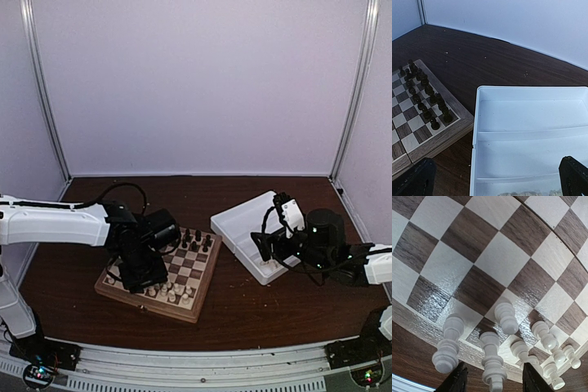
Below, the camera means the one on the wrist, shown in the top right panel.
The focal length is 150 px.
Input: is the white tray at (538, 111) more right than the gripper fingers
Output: yep
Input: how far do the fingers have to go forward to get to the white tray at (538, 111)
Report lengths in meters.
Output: 0.21
